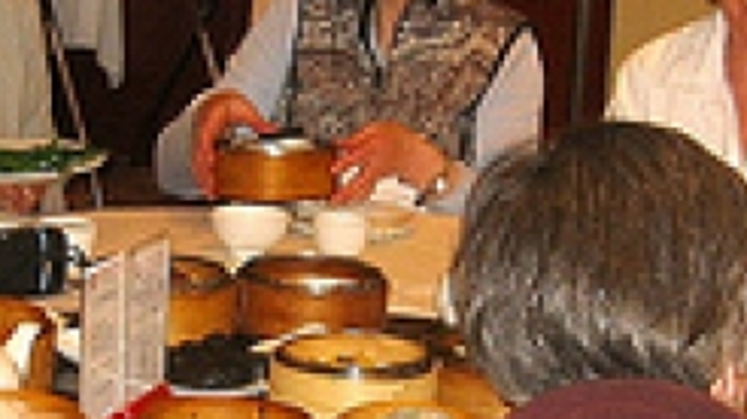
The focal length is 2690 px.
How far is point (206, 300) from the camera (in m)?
2.863
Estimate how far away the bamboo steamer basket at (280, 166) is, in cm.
352.0
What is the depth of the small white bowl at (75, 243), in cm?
335.2
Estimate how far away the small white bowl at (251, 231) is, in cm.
342.6
